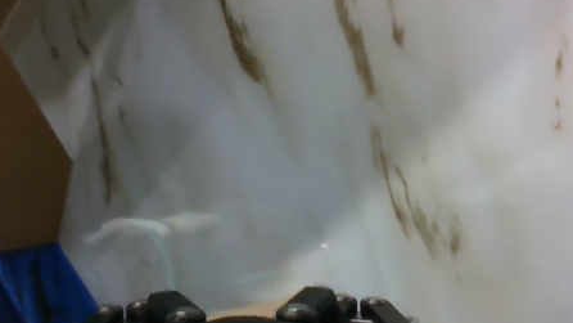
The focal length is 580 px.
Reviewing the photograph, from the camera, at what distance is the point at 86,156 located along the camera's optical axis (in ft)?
1.418

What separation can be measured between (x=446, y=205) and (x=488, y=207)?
2.0 centimetres

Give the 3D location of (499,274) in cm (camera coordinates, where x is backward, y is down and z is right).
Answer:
(-27.9, 5.2, 9.8)

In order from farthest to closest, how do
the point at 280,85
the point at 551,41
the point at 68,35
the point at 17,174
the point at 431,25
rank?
the point at 68,35, the point at 17,174, the point at 280,85, the point at 431,25, the point at 551,41

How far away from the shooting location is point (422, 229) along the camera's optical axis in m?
0.298

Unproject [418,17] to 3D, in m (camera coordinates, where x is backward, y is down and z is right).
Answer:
(-0.294, -0.072, 0.066)

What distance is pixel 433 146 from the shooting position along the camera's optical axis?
29.3 centimetres

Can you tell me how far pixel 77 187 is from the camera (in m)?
0.439

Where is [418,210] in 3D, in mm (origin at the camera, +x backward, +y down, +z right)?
(-298, 24, 66)

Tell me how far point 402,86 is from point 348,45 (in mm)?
38

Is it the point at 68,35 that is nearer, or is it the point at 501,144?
the point at 501,144

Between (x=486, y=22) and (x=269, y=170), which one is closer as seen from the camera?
(x=486, y=22)

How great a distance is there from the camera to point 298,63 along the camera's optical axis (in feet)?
1.089

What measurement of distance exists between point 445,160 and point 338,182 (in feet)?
0.195

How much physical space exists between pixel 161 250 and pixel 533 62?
0.843 feet

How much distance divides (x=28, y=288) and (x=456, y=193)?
1.024 ft

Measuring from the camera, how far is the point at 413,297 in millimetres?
302

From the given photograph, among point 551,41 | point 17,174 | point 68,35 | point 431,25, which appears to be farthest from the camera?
point 68,35

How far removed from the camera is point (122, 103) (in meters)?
0.410

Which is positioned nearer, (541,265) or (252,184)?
(541,265)

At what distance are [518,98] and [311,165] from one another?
113 millimetres

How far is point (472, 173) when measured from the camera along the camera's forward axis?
0.284 m

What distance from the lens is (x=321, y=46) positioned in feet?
1.061
